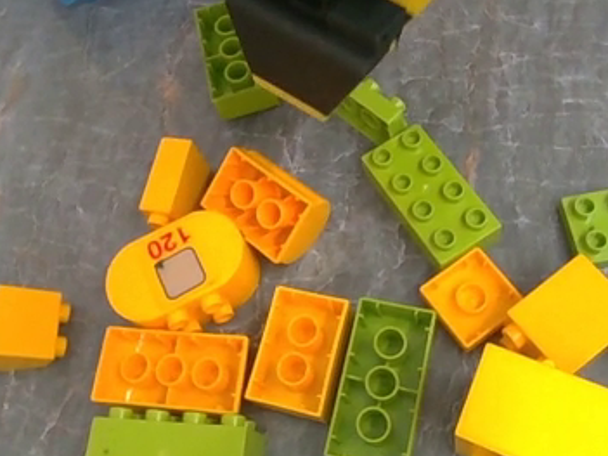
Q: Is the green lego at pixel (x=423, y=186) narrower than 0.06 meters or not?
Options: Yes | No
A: Yes
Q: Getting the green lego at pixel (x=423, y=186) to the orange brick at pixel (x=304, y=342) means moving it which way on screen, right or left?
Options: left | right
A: left
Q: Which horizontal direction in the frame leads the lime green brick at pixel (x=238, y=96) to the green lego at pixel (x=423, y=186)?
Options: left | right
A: right
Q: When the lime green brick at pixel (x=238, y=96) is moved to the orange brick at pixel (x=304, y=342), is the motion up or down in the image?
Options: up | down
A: down
